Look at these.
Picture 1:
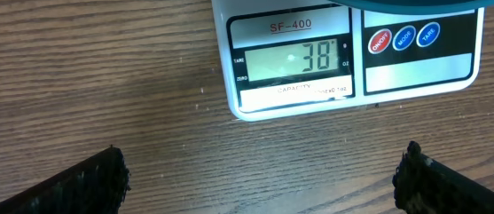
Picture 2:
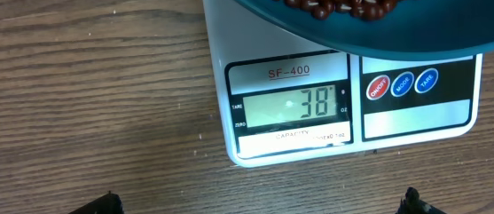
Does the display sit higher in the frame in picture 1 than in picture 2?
Yes

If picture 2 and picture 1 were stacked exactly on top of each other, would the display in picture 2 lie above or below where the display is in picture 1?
Below

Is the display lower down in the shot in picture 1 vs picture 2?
No

